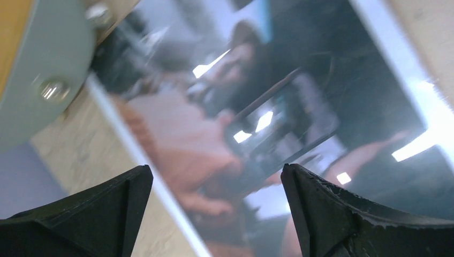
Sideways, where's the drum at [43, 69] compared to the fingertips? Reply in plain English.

165 millimeters left.

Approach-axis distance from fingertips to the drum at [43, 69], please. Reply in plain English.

It's 102 millimeters.

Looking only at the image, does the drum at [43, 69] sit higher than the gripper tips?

Yes.

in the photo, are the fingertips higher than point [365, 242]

Yes.

